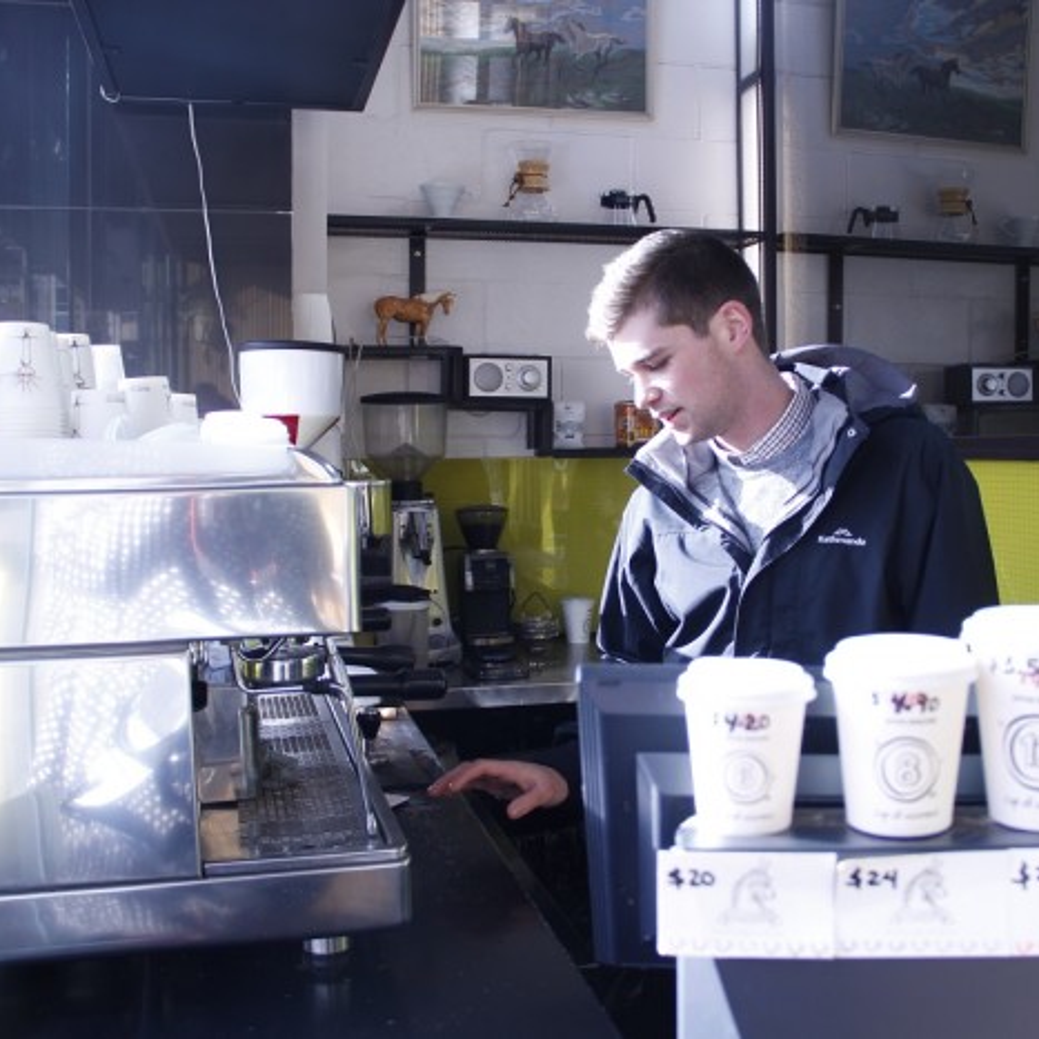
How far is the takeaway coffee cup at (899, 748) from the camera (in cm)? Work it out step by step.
Opposite edges: (898, 634), (898, 838)
Physical size ≈ 12.2 cm
Apparent size = 838 − 634 = 204 px
Focal length ≈ 1290 px
Distance = focal length × physical size ÷ apparent size = 1290 × 12.2 ÷ 204 = 77.1 cm
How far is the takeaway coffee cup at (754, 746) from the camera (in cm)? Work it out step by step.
Opposite edges: (746, 658), (746, 837)
Physical size ≈ 10.8 cm
Apparent size = 837 − 658 = 179 px
Distance = focal length × physical size ÷ apparent size = 1290 × 10.8 ÷ 179 = 77.8 cm
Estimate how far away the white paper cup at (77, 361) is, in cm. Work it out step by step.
Opposite edges: (73, 332), (77, 390)
Physical size ≈ 8.0 cm
Apparent size = √((77 − 73)² + (390 − 332)²) = 58 px
Distance = focal length × physical size ÷ apparent size = 1290 × 8.0 ÷ 58 = 177.9 cm
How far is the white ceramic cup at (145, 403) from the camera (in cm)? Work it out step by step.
Opposite edges: (142, 376), (142, 435)
Physical size ≈ 8.3 cm
Apparent size = 435 − 376 = 59 px
Distance = focal length × physical size ÷ apparent size = 1290 × 8.3 ÷ 59 = 181.5 cm
